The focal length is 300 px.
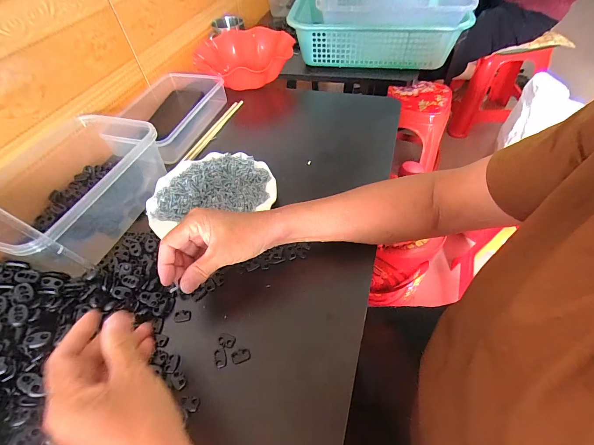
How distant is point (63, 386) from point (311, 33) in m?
0.706

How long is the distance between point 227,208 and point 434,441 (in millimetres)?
362

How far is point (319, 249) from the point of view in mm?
388

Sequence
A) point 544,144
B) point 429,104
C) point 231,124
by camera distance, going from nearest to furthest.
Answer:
1. point 544,144
2. point 231,124
3. point 429,104

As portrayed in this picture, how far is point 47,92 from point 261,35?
49.7cm

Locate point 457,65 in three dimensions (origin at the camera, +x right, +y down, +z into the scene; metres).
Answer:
(0.771, -0.752, 1.425)

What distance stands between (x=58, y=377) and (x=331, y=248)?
28.7cm

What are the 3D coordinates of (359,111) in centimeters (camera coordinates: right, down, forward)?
(12.6, -22.3, 59.4)

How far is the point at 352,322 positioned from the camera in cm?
32.3

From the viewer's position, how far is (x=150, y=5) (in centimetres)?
60.1

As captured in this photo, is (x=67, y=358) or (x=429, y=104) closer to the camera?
(x=67, y=358)

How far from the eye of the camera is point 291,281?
1.221 feet

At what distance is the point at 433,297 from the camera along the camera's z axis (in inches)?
49.64

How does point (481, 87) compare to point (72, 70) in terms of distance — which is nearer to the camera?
point (72, 70)

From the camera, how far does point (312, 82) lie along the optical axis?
0.719m

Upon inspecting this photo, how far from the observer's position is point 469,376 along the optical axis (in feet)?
0.953

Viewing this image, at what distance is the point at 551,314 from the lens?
0.209 meters

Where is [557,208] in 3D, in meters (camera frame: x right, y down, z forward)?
(0.208, -0.011, 0.236)

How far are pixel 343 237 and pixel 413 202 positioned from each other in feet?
0.299

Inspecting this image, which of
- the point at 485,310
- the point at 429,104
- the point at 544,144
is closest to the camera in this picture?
the point at 544,144

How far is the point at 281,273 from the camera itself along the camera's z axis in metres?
0.377

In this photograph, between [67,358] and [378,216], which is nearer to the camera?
[67,358]

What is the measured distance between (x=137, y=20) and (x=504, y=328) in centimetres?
76.1
